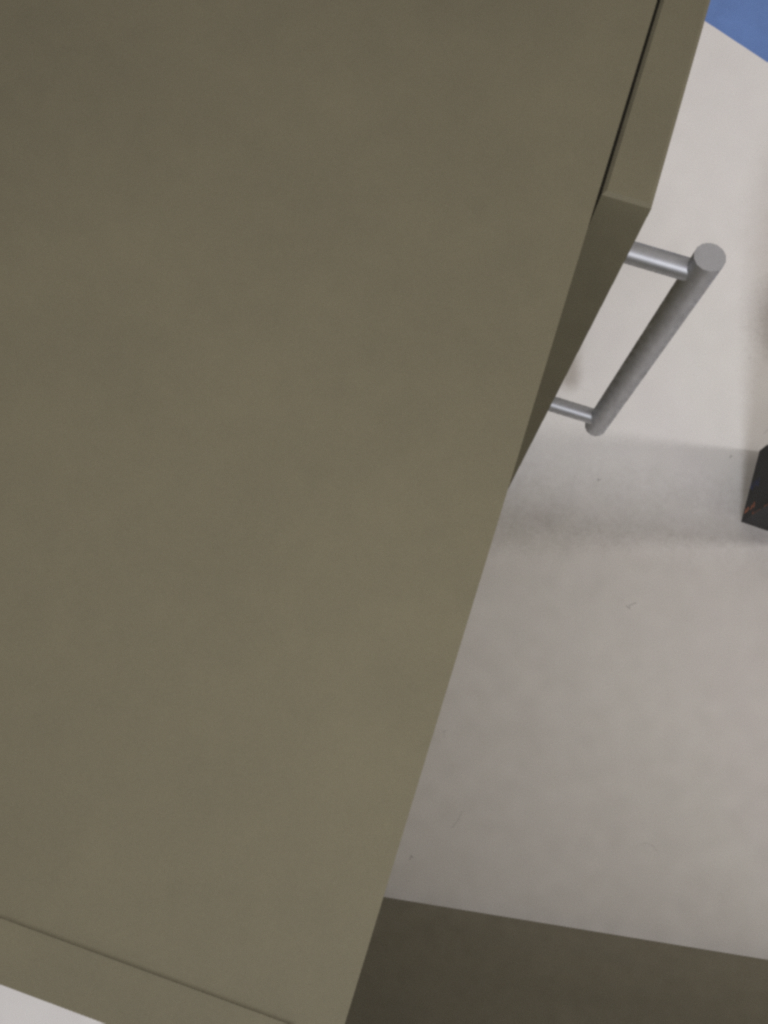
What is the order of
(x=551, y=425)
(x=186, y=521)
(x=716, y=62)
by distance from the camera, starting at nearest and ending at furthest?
(x=186, y=521) → (x=551, y=425) → (x=716, y=62)

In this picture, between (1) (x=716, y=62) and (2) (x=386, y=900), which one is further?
(1) (x=716, y=62)

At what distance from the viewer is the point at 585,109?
248 millimetres

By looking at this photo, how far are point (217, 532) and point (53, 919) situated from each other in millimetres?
91

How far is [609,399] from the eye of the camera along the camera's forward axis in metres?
0.405

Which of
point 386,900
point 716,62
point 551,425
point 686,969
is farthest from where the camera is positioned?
point 716,62

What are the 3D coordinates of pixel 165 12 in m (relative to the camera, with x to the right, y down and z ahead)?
(-0.063, -0.144, 0.255)

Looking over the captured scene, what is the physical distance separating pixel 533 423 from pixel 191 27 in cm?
21.3

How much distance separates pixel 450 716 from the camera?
45.9cm

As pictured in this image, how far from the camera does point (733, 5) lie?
57.79 inches

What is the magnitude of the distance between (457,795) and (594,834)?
2.80 inches

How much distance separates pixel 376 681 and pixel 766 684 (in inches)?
13.23

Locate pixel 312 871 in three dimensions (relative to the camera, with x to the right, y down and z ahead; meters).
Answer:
(-0.016, 0.079, 0.193)

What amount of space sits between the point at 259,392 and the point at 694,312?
38.1cm

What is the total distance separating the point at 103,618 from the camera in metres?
0.207

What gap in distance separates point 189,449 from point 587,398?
33.8 cm

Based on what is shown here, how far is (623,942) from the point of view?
16.15 inches

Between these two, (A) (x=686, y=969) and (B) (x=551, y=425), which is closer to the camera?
(A) (x=686, y=969)

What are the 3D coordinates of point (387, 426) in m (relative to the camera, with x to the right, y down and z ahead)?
(0.001, -0.021, 0.221)

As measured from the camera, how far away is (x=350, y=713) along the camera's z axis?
0.663 feet

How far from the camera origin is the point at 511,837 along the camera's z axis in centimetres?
44.4

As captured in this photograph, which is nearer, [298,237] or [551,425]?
[298,237]

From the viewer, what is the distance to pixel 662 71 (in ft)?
0.826
